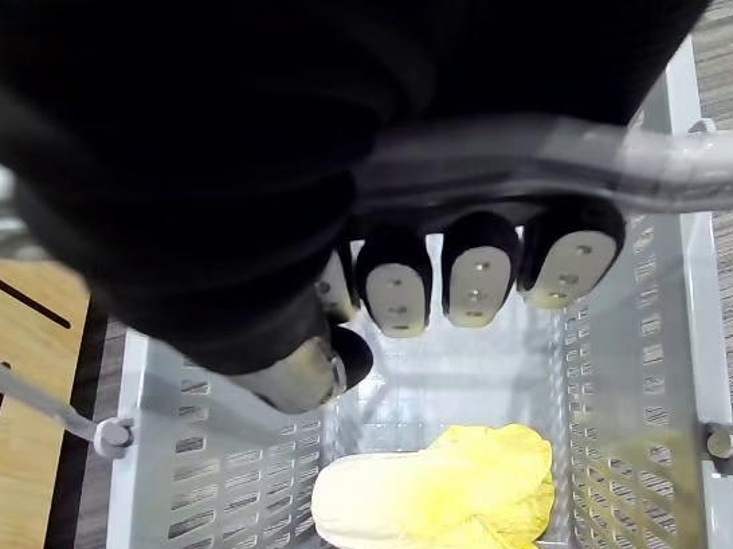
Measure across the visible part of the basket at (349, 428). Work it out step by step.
Real size ≈ 23.2 cm
Opposite edges: (136, 428), (701, 428)
Apparent size = 701 − 136 = 565 px
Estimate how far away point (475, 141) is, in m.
0.067
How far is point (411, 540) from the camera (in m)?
0.285
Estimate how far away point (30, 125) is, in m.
0.042
